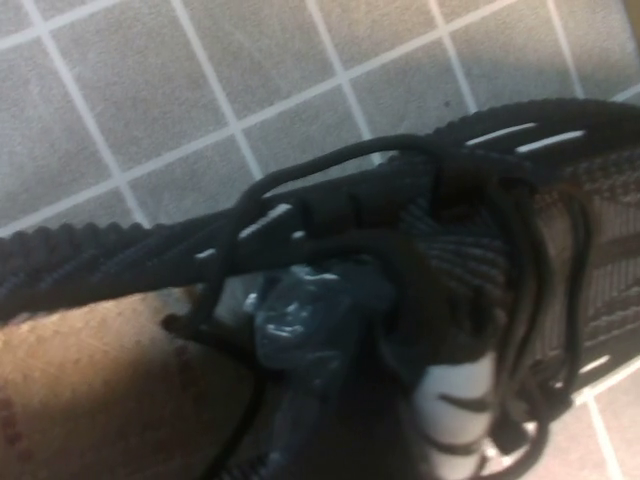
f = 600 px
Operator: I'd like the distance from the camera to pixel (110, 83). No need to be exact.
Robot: Approximately 7 in.
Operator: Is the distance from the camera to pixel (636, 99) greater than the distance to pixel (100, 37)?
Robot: yes
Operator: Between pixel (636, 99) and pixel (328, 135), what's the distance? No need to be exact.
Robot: Looks like 5 in.
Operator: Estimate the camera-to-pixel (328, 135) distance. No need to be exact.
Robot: Its depth is about 8 in.
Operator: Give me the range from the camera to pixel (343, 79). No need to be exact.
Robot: That's 8 in.
